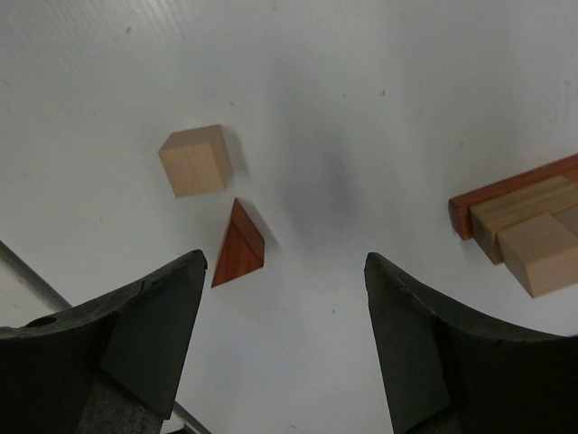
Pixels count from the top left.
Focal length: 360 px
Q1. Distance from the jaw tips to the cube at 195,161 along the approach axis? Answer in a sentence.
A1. Along the gripper's pointing direction, the cube at 195,161 lies ahead of the fingertips by 0.063 m.

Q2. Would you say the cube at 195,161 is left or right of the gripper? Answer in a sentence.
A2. Relative to the end effector, the cube at 195,161 falls on the left.

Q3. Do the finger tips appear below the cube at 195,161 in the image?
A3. Yes.

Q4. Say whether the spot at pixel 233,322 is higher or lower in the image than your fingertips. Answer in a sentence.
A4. In the image, the spot at pixel 233,322 appears lower than the fingertips.

